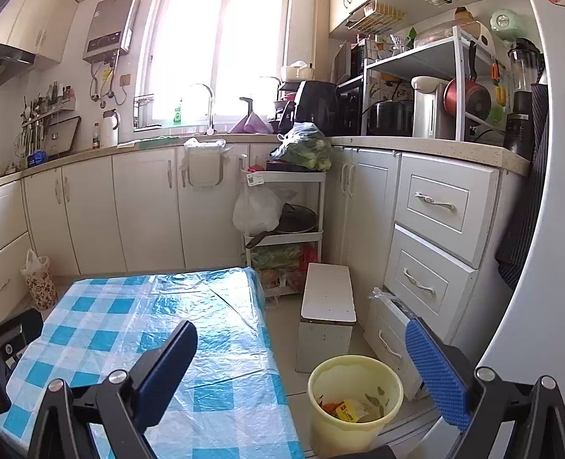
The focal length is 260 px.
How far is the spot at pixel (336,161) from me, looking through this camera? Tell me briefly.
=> The camera sees the spot at pixel (336,161) at a depth of 113.0 centimetres.
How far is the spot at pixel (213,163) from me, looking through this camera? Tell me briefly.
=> The camera sees the spot at pixel (213,163) at a depth of 110.2 centimetres.
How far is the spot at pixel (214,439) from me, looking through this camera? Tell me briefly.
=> The camera sees the spot at pixel (214,439) at a depth of 21.5 centimetres.
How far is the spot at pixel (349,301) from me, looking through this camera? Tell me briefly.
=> The camera sees the spot at pixel (349,301) at a depth of 79.9 centimetres.
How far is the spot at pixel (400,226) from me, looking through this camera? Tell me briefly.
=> The camera sees the spot at pixel (400,226) at a depth of 71.7 centimetres.
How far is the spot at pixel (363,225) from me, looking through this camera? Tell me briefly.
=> The camera sees the spot at pixel (363,225) at a depth of 92.8 centimetres.
